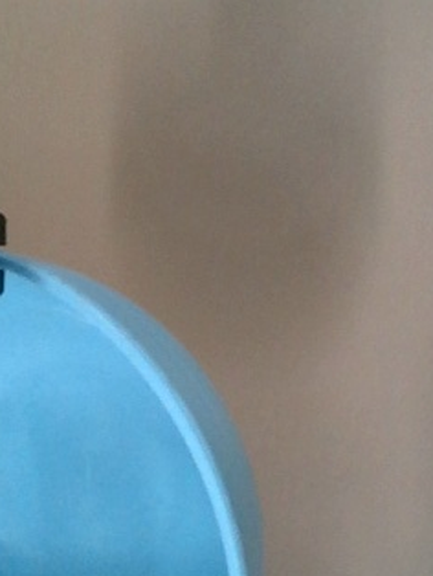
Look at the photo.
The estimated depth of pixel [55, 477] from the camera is 7 in.
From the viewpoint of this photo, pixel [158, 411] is 7 in away.
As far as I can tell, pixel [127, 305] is 6 in from the camera.
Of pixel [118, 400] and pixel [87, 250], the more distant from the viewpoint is pixel [87, 250].
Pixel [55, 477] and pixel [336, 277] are 7 in apart.
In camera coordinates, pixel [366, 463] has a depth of 13 in.
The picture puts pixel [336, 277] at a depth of 13 in.
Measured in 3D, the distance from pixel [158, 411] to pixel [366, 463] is 7 in.
